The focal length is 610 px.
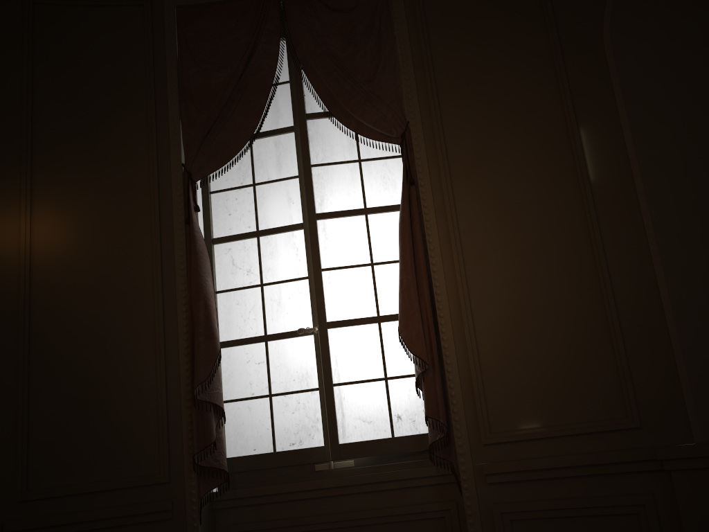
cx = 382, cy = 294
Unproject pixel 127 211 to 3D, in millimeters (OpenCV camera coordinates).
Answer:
(-1407, -455, 3377)

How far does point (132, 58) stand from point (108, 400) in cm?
198

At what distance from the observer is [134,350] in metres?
3.20

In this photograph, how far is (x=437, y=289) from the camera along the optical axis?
3064mm

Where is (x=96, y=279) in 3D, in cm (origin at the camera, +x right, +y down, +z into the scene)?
(-152, -8, 326)

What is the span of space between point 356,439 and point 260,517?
673mm

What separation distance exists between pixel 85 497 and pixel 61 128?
6.54ft

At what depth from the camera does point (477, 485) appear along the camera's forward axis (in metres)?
2.84

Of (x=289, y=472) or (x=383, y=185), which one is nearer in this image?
(x=289, y=472)

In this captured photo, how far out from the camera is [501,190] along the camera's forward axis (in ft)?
9.89

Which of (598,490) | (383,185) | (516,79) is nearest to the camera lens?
(598,490)

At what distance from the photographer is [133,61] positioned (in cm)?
360

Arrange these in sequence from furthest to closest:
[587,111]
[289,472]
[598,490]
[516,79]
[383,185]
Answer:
[383,185] → [289,472] → [516,79] → [587,111] → [598,490]

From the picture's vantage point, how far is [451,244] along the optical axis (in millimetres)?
3057

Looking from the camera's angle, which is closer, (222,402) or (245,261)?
(222,402)

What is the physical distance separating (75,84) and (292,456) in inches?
95.7

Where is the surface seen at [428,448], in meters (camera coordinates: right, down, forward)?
(0.23, 0.79, 3.13)

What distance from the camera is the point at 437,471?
3104 millimetres

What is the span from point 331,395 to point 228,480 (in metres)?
0.67

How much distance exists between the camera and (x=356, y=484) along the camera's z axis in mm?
3178

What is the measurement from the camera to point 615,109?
276cm

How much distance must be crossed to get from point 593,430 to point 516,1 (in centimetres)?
214

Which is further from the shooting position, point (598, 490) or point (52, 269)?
point (52, 269)
